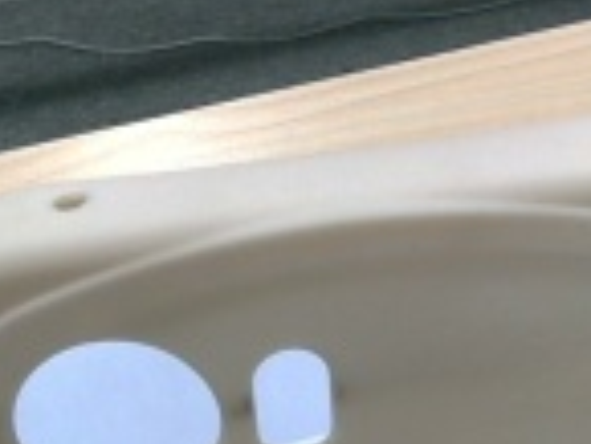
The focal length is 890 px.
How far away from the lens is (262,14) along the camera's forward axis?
1464 millimetres

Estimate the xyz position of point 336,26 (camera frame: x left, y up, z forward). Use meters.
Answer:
(-0.066, 0.321, 1.435)

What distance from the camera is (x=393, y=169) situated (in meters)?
0.079

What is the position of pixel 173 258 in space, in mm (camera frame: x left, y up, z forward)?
(10, -3, 74)

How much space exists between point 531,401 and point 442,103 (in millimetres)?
281

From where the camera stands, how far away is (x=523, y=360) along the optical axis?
83mm

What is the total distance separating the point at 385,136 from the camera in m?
0.343

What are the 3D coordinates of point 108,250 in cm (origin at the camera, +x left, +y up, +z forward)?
(1.6, -0.2, 7.4)

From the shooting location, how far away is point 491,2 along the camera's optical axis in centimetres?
146.0

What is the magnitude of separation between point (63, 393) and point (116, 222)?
7.38 inches

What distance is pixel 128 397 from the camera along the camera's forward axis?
0.248m

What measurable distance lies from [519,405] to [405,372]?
1.2 cm

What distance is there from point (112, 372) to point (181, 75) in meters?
1.158

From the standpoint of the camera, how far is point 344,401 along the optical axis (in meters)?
0.083

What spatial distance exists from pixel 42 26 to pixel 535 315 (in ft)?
4.904

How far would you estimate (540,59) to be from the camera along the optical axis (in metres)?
0.373

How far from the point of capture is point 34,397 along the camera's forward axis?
0.249m
